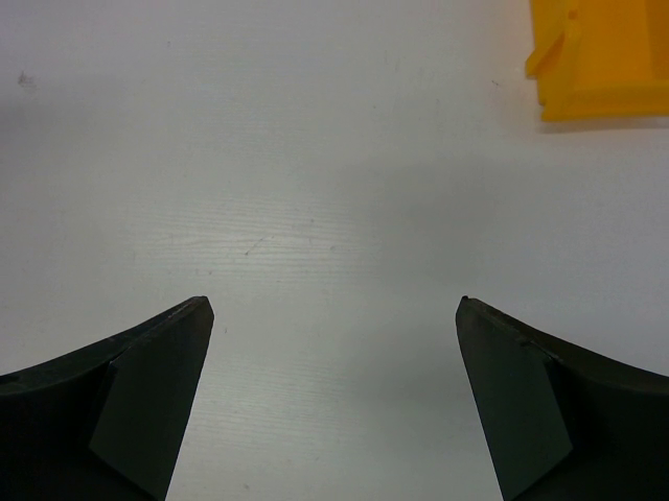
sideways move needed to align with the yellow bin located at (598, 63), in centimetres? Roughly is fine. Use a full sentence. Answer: The left-right offset of the yellow bin located at (598, 63) with respect to the end effector is 23cm right.
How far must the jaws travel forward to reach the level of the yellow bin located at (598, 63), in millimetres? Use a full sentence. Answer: Along the tool axis, the yellow bin located at (598, 63) sits beyond the tool tip by 274mm.
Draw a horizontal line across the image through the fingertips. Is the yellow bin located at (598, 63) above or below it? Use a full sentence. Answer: In the image, the yellow bin located at (598, 63) is above the fingertips.
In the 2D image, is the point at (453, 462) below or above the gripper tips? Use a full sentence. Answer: The point at (453, 462) appears below the gripper tips in the 2D image.
